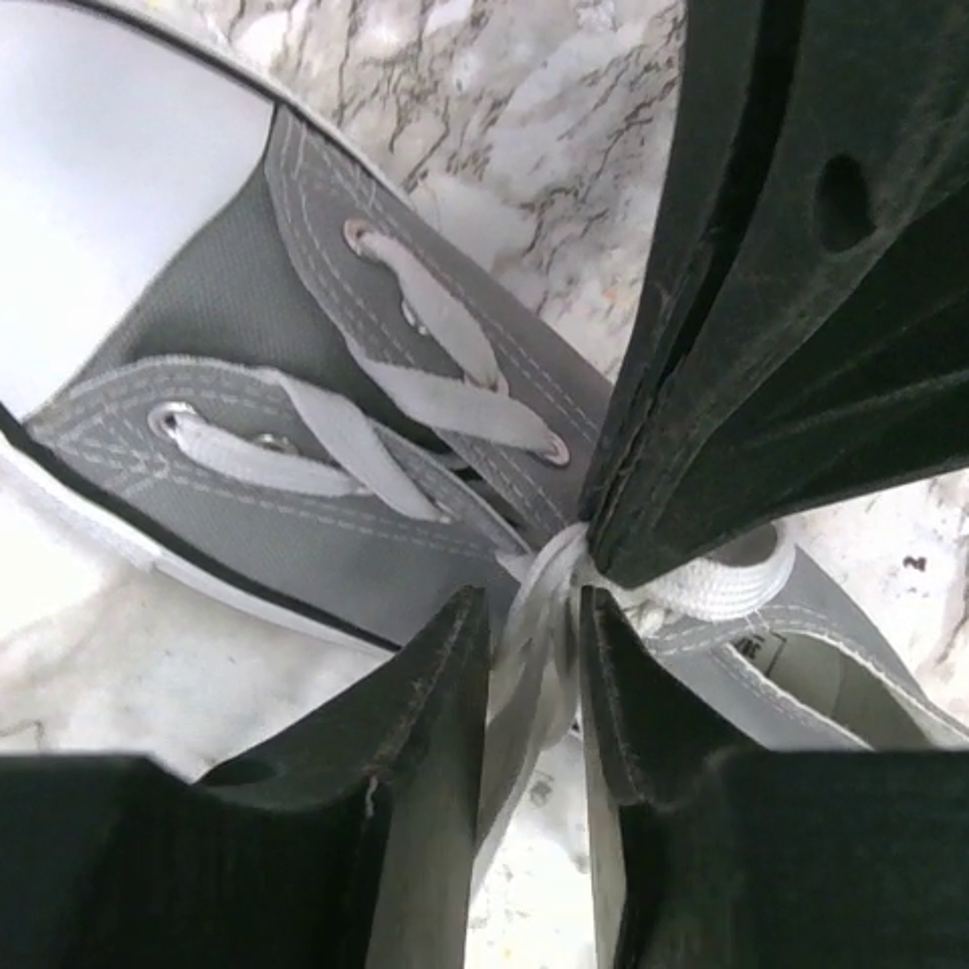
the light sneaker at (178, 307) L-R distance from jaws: Left: 5.7 cm
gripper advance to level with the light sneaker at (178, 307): 3.4 cm
